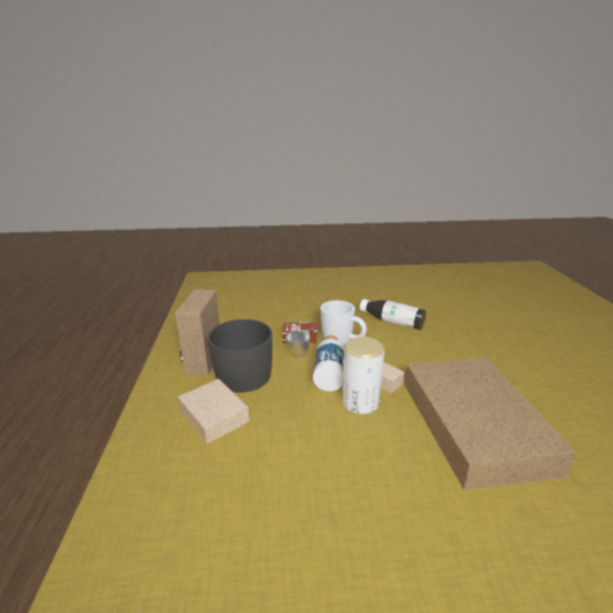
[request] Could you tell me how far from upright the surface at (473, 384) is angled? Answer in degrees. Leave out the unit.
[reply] 90
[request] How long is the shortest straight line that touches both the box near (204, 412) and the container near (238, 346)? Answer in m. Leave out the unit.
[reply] 0.007
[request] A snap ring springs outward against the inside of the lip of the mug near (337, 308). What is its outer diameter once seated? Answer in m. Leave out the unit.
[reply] 0.065
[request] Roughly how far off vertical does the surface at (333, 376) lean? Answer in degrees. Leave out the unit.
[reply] 0
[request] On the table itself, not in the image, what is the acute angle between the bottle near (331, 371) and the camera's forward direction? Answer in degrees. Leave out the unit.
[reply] 5
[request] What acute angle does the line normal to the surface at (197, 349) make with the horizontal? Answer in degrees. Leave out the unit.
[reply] 0
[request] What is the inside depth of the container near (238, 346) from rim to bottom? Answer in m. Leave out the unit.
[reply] 0.090
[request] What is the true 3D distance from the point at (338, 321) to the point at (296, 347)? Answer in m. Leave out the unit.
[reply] 0.109
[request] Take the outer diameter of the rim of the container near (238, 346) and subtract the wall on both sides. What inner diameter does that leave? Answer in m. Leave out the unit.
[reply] 0.112
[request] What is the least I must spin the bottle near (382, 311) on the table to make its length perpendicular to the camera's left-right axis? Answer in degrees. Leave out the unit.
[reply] 58
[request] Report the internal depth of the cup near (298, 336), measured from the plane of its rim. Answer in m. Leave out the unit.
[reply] 0.039
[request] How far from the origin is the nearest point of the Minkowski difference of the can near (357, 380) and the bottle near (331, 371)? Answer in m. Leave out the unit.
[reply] 0.009
